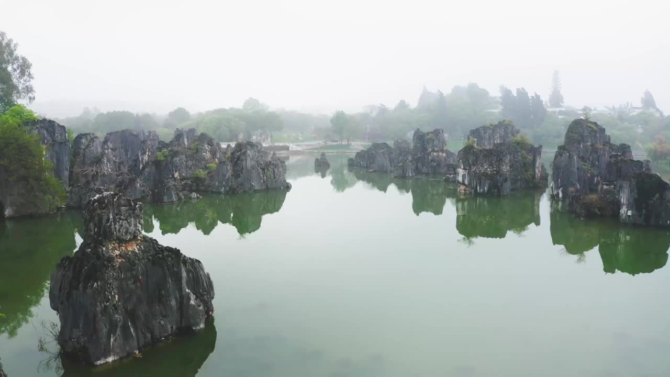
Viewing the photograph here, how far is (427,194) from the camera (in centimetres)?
4466

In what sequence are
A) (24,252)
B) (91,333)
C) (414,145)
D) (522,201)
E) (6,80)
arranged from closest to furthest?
(91,333) → (24,252) → (522,201) → (6,80) → (414,145)

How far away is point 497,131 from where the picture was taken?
62.7m

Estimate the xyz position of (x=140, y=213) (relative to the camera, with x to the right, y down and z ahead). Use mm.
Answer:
(-5772, 754, 14805)

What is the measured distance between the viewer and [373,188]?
1934 inches

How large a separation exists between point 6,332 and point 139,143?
43.1 metres

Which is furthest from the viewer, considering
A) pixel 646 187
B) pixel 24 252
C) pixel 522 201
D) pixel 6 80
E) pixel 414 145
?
pixel 414 145

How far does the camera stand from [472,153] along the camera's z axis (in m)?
43.4

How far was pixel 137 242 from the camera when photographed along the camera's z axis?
14305 millimetres

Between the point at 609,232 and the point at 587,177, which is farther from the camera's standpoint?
the point at 587,177

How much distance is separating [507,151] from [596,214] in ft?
44.7

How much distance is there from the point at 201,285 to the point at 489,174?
31.7m

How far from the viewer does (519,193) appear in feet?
138

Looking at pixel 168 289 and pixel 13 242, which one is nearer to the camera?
pixel 168 289

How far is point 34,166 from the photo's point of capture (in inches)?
1166

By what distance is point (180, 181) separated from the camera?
1655 inches

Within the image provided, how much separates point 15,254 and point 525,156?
4075 cm

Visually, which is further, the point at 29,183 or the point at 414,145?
the point at 414,145

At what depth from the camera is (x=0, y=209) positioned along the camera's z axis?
96.2 feet

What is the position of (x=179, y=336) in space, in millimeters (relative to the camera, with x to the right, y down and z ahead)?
(-4403, 4181, 14102)

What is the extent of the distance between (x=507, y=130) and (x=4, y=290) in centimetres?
5801

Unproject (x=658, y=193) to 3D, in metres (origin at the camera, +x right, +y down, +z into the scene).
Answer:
(17.56, 0.27, 27.09)

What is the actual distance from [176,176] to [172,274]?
97.9 feet
